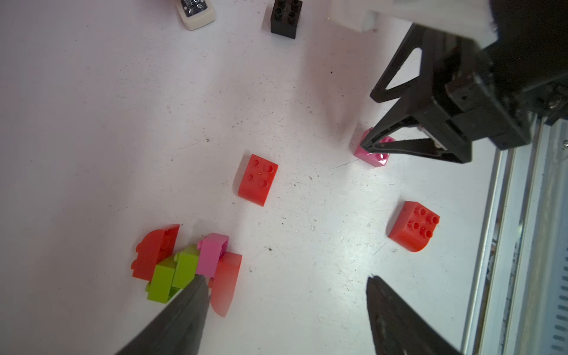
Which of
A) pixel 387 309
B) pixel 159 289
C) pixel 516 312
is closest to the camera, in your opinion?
pixel 387 309

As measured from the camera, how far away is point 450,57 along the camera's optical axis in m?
0.118

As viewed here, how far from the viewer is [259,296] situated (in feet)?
0.739

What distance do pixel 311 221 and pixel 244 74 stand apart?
0.184 metres

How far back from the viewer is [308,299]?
22.8cm

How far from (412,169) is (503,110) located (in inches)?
5.59

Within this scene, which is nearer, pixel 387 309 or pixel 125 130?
pixel 387 309

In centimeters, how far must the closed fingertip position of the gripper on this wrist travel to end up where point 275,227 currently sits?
13.7

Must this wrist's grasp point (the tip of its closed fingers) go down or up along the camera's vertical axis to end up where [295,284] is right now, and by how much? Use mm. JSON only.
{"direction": "down", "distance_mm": 67}

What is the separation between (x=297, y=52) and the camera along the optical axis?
0.247 meters

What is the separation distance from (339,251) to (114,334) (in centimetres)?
26.2

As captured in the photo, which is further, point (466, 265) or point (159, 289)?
point (466, 265)

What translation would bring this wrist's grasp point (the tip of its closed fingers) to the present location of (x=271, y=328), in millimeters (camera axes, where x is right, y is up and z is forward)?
(-15, -112, 128)

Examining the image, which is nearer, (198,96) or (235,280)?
(235,280)

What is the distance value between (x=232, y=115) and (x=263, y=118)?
0.037 meters

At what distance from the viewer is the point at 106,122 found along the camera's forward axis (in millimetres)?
231

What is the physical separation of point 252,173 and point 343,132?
0.119 m

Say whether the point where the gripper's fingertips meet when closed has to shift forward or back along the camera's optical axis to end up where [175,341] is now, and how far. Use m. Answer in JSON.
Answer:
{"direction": "back", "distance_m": 0.026}

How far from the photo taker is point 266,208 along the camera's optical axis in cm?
23.2

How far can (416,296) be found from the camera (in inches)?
9.21

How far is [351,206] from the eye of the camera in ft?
0.778

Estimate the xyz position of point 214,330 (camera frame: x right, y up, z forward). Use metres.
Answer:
(-0.077, -0.162, 0.221)

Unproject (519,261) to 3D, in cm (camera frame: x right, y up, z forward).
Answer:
(28.8, -10.0, 24.2)

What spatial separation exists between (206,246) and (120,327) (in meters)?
0.138

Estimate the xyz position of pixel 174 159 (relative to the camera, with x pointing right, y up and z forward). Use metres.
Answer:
(-0.127, 0.017, 0.231)

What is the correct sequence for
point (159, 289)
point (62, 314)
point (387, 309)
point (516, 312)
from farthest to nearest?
point (516, 312), point (62, 314), point (159, 289), point (387, 309)

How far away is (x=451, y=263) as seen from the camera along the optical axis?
239 millimetres
